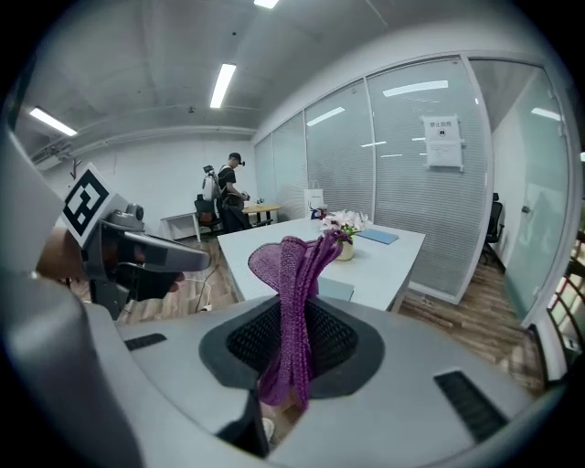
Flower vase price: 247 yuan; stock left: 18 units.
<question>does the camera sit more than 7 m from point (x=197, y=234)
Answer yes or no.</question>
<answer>no</answer>
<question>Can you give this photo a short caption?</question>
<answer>A gripper holds up a bunched purple fabric item in an office with glass partitions.</answer>
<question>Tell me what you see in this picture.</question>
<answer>A purple textured fabric item is held in front of a white table with flowers on it, while a person in dark clothes and a cap stands further back in an office with glass walls and a wood-look floor.</answer>
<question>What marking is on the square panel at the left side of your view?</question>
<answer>It has a black-and-white blocky pattern, like a fiducial marker.</answer>
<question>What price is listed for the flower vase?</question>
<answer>The flower vase is listed at 247 yuan.</answer>
